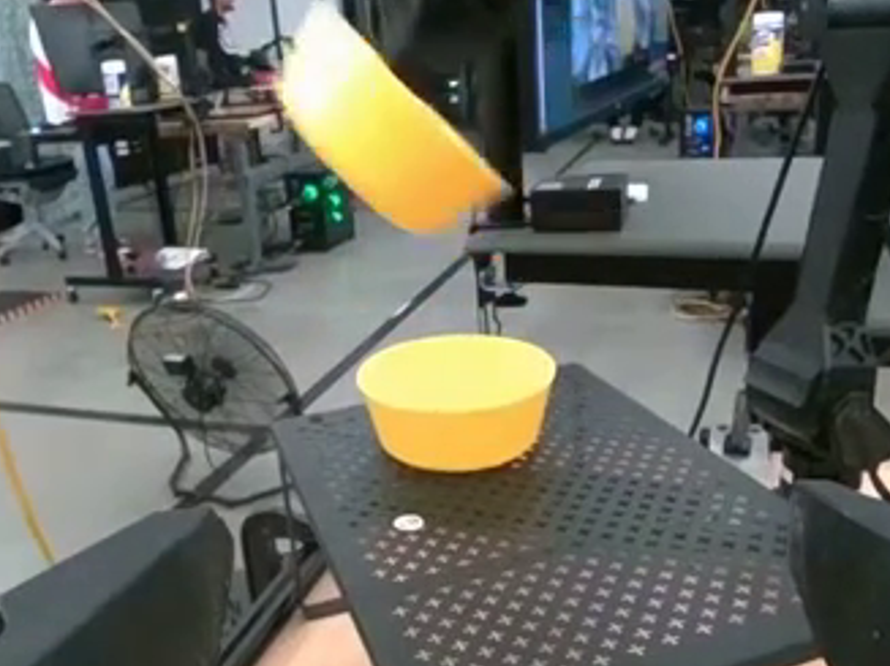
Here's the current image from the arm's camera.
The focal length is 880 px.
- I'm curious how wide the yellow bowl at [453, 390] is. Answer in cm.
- It measures about 9.9 cm.
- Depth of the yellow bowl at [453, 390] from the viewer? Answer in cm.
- Its depth is about 48.8 cm.
